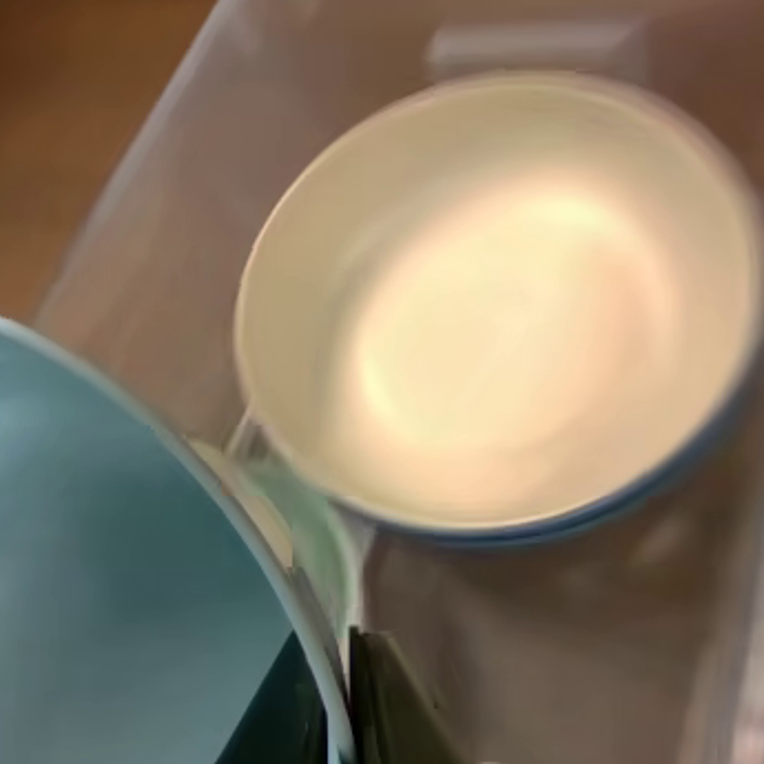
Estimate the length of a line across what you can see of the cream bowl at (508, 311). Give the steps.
Actual size ≈ 20.1 cm
Edges: (240, 371), (760, 230)
Size in pixels = √((760 - 240)² + (371 - 230)²) = 539 px
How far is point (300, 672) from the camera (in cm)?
7.7
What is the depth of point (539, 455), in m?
0.29
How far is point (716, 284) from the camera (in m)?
0.26
